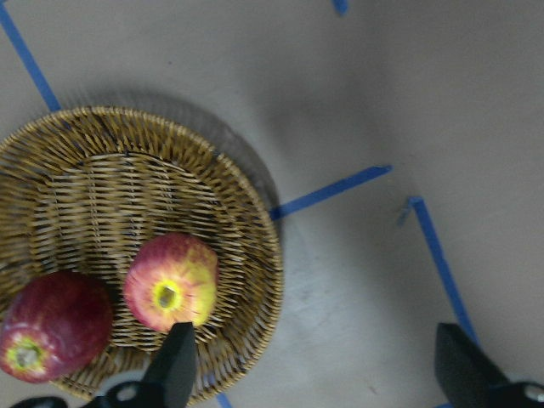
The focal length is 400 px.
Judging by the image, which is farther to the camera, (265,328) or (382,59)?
(265,328)

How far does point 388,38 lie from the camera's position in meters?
0.278

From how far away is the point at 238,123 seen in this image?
29.4 cm

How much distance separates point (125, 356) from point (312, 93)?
0.257 meters

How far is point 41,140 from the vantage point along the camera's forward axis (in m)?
0.281

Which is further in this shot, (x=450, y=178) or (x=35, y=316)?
(x=450, y=178)

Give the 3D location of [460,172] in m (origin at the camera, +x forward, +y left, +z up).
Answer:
(0.306, -0.140, 0.024)

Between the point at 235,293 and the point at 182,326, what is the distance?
19.0cm

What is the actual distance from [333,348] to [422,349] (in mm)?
79

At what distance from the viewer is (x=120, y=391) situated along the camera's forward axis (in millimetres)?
102

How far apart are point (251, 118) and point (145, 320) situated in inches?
6.50

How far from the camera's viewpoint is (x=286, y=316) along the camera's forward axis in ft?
1.125

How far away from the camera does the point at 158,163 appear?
0.296 meters

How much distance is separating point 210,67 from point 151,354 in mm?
237

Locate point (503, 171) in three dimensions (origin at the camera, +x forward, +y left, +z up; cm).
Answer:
(30.5, -17.3, 2.6)

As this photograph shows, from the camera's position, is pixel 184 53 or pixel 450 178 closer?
pixel 184 53

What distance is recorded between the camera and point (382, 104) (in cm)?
29.1

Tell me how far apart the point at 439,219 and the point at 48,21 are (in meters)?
0.326

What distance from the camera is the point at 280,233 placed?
320 millimetres

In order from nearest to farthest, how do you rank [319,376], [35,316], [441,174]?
[35,316]
[441,174]
[319,376]

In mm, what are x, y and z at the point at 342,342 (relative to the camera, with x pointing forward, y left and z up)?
(350, -56, -122)

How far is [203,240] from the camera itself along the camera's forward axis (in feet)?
1.026

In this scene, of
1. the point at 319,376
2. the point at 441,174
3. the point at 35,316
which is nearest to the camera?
the point at 35,316
